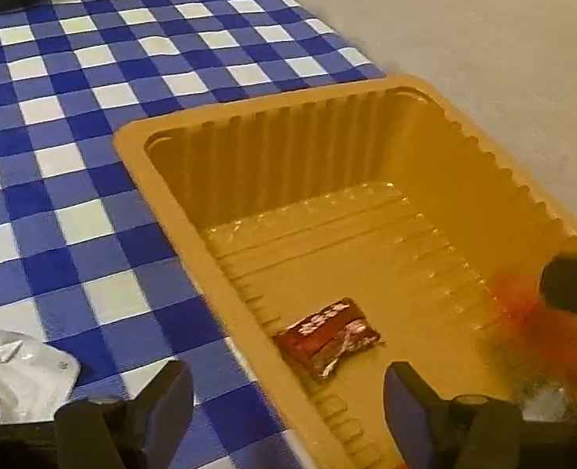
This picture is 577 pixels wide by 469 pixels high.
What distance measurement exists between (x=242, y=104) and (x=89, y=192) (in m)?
0.104

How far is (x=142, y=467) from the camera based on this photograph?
0.091m

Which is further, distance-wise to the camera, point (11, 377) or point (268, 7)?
point (268, 7)

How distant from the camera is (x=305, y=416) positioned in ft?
0.628

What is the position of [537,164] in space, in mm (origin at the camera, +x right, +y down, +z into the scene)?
(179, -50, 394)

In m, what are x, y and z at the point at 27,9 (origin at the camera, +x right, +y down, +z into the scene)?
(-0.230, -0.198, 0.453)

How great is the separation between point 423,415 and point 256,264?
221 mm

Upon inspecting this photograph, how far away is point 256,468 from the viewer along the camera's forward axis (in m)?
0.239

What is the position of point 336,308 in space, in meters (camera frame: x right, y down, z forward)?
(0.024, 0.037, 0.292)

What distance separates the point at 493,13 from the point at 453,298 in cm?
21.3

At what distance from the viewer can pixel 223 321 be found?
0.212 metres

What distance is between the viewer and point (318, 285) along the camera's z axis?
317 millimetres

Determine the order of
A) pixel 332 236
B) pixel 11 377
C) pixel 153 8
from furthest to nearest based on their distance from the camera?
pixel 153 8 → pixel 332 236 → pixel 11 377

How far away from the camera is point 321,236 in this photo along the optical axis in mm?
342

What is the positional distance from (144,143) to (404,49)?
285 mm

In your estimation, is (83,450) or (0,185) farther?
(0,185)

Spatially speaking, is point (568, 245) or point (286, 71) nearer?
point (568, 245)

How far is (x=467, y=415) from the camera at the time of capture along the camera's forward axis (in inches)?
3.79

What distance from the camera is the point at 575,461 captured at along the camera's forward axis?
82 millimetres

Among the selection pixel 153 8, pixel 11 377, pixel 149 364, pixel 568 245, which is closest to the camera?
pixel 11 377

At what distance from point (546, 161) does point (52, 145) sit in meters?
0.335

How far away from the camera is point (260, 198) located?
0.338 m

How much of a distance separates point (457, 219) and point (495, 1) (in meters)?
0.168
